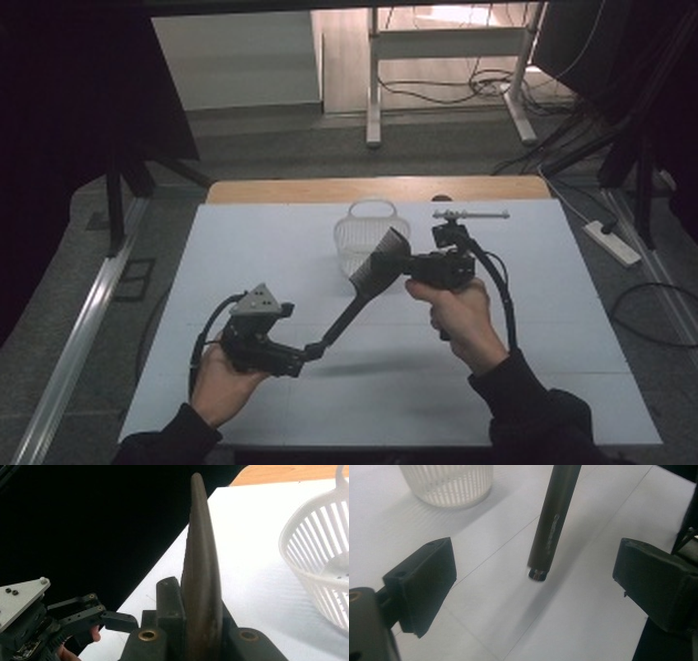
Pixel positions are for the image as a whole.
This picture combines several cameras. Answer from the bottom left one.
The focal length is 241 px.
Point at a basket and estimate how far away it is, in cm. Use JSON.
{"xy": [347, 564], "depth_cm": 25.8}
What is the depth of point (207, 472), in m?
1.375
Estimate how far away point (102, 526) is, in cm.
114.1
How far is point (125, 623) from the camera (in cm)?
26.0
